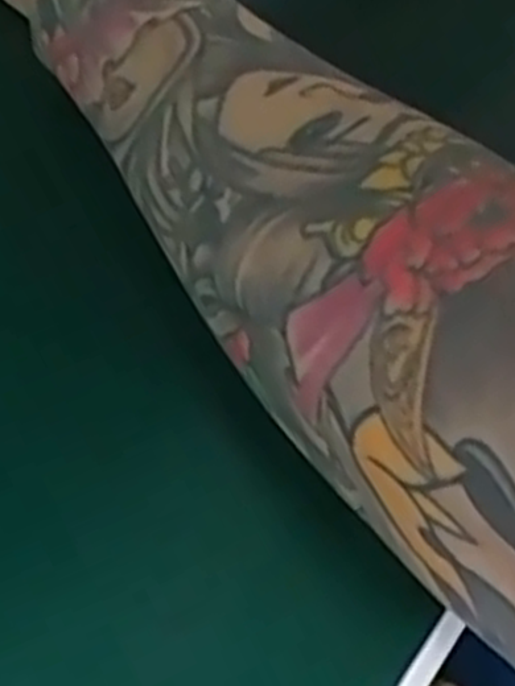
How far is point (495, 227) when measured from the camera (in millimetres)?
189

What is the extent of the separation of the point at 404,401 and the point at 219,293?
6.2 cm

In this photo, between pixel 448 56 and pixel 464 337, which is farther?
pixel 448 56

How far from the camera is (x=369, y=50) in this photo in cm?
43.5

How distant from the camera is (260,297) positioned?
21.5 cm

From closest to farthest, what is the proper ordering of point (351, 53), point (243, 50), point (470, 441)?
1. point (470, 441)
2. point (243, 50)
3. point (351, 53)

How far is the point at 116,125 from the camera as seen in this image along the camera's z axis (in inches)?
10.80

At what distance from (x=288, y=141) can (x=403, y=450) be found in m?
0.076

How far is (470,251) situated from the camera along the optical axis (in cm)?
18.6

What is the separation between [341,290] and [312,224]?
1.7cm

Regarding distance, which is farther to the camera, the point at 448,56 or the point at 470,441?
the point at 448,56

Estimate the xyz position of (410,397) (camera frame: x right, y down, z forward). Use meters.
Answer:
(0.027, 0.010, 0.182)

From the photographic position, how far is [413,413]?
18.2cm

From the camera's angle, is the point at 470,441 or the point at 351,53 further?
the point at 351,53

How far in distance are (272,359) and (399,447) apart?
3.9cm

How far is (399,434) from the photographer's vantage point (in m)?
0.186

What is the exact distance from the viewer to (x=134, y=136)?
26.5 centimetres

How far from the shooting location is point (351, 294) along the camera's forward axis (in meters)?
0.195

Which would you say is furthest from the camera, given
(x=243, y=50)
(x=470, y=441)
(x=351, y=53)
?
(x=351, y=53)

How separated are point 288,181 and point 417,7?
24.7 cm

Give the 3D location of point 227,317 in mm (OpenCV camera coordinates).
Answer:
(-6, -6, 231)

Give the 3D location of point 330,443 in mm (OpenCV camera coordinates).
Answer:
(15, 20, 207)

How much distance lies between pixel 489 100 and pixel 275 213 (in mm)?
306
